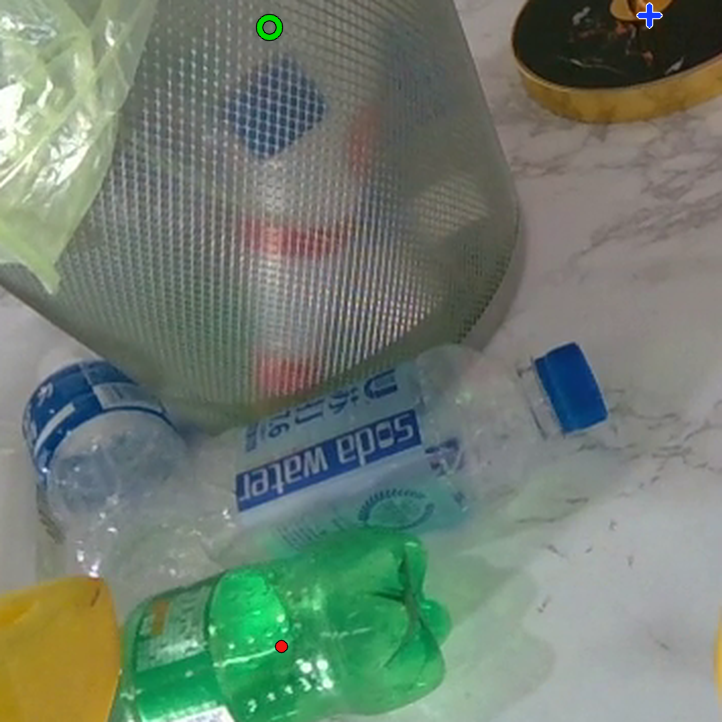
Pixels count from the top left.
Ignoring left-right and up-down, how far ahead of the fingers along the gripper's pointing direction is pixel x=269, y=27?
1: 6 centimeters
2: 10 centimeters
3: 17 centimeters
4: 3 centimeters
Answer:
3
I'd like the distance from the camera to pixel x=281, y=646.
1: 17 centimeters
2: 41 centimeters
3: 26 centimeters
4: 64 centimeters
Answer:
3
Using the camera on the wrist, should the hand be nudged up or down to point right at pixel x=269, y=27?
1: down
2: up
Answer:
2
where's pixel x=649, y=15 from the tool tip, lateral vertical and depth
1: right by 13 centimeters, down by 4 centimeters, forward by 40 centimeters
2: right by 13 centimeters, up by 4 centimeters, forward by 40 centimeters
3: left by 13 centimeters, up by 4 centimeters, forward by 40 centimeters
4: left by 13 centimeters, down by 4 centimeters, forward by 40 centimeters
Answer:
2
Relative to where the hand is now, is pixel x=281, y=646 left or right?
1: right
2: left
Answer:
2
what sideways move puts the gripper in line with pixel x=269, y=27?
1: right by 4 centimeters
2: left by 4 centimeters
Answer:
2
